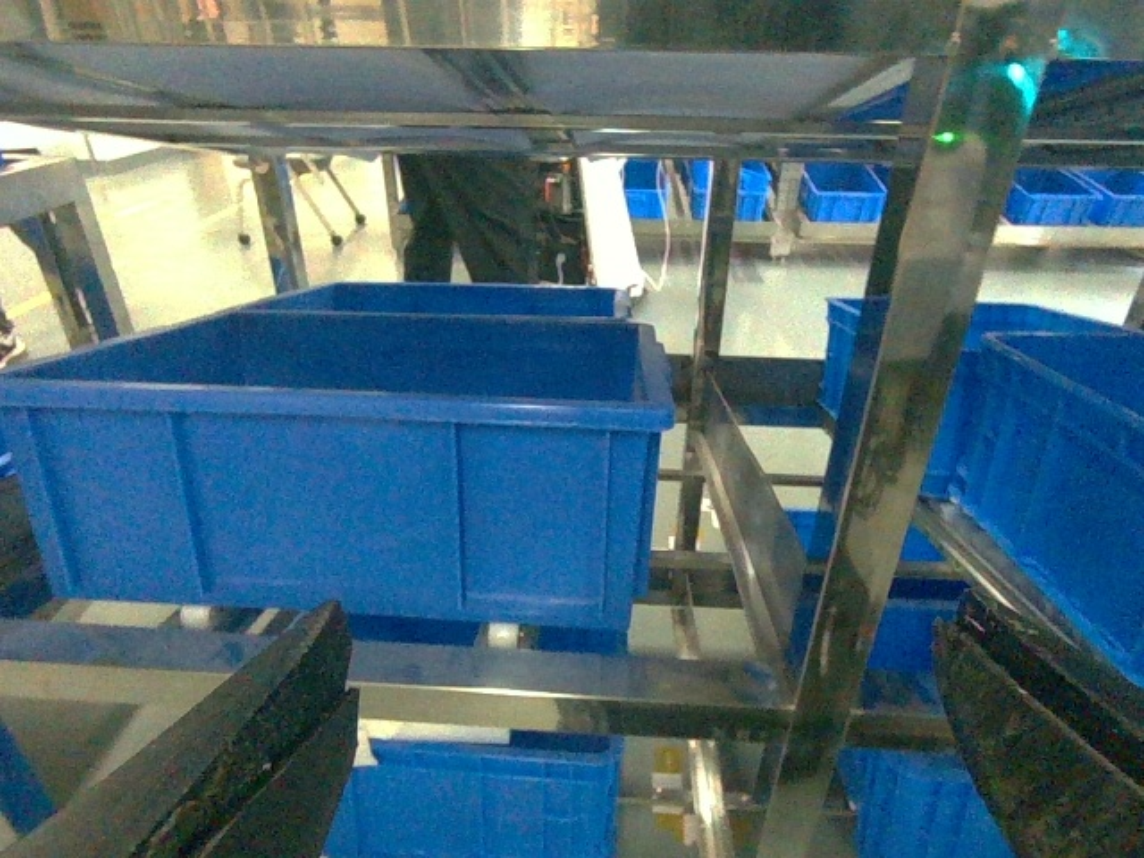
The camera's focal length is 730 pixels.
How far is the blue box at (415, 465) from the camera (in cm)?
49.8
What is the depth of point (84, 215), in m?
1.026
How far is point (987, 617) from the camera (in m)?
0.093
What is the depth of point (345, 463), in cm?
48.0
